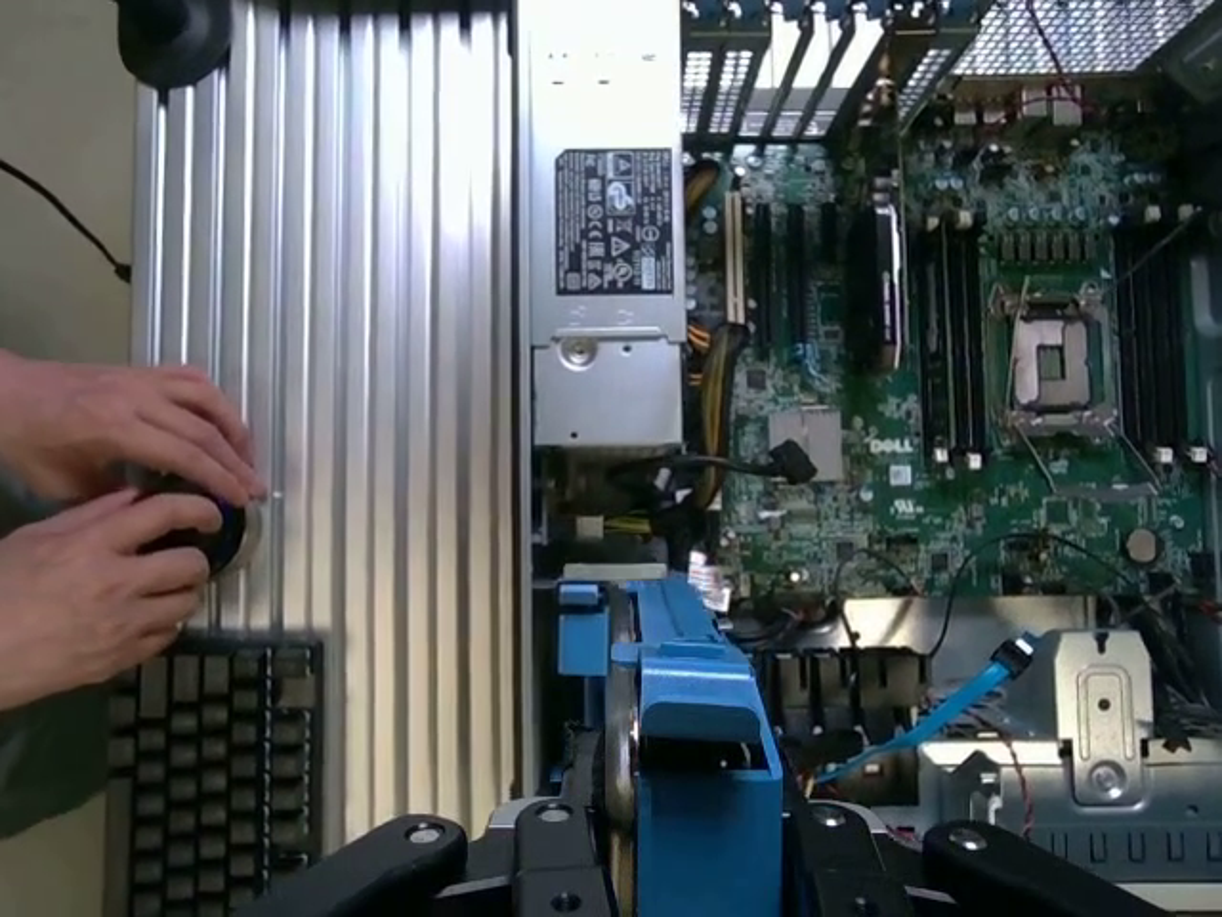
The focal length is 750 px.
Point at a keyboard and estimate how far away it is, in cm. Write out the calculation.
Location: (212, 765)
Endpoints: (109, 773), (319, 773)
Span in pixels = 319 - 109 = 210 px
Physical span ≈ 12.4 cm
Distance from the camera = focal length × physical span / span in pixels = 750 × 12.4 / 210 = 44.3 cm
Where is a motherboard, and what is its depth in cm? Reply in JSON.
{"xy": [900, 495], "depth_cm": 46.5}
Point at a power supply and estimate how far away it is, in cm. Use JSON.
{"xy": [611, 249], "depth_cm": 32.3}
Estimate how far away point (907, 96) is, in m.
0.423
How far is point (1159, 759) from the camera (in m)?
0.374
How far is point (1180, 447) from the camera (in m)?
0.453
